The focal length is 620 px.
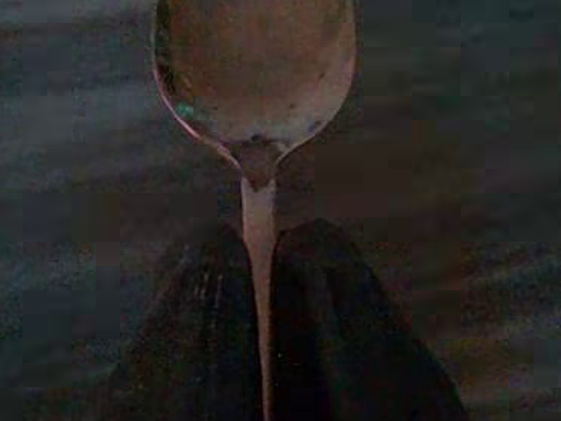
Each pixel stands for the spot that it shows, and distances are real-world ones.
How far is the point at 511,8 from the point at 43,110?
5.27 inches

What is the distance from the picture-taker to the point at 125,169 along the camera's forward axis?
13.0 centimetres

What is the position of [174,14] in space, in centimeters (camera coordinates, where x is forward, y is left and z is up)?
(11.4, 2.0, 3.7)

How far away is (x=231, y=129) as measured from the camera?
11.4 centimetres

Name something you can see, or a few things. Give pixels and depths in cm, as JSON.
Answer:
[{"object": "spoon", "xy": [256, 35], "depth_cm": 11.3}]

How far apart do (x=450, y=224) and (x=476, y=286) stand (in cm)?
1.5

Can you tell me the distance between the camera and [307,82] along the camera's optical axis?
0.115 metres

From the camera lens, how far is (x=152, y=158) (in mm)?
132

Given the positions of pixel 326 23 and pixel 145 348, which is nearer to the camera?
pixel 145 348

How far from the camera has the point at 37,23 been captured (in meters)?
0.168

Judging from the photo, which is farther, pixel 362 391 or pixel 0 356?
pixel 0 356

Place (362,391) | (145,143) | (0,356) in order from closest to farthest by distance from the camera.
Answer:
(362,391)
(0,356)
(145,143)

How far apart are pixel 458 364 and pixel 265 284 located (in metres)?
0.034

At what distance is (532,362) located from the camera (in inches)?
4.14

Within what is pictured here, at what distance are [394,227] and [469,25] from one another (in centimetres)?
8.2

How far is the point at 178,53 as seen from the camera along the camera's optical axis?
0.114m

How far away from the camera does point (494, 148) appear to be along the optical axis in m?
0.141

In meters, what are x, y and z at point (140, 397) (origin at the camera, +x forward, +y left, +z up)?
(0.063, 0.015, -0.020)
